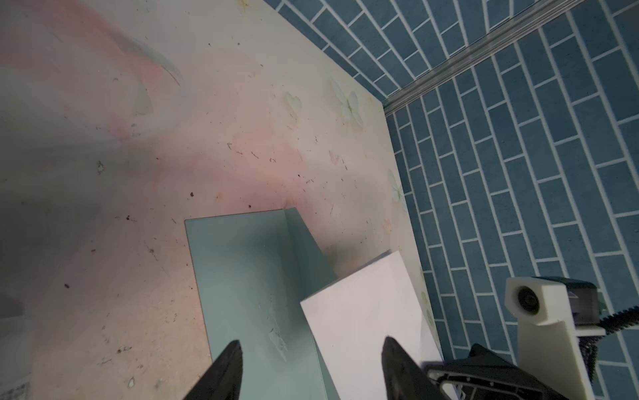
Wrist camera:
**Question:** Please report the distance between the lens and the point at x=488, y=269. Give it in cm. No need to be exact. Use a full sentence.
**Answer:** From where the picture was taken, the point at x=488, y=269 is about 54 centimetres away.

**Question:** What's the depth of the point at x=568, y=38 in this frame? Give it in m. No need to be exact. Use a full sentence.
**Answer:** From the lens, the point at x=568, y=38 is about 0.45 metres away.

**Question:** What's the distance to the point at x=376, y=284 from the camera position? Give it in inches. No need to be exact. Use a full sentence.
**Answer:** Looking through the camera, the point at x=376, y=284 is about 7 inches away.

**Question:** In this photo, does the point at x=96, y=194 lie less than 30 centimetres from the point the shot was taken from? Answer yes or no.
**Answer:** yes

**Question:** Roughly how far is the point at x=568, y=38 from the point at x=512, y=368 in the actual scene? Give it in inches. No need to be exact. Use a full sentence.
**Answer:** The vector from the point at x=568, y=38 to the point at x=512, y=368 has a length of 25 inches.

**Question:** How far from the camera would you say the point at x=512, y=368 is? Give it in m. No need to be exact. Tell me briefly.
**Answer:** The point at x=512, y=368 is at a depth of 0.18 metres.

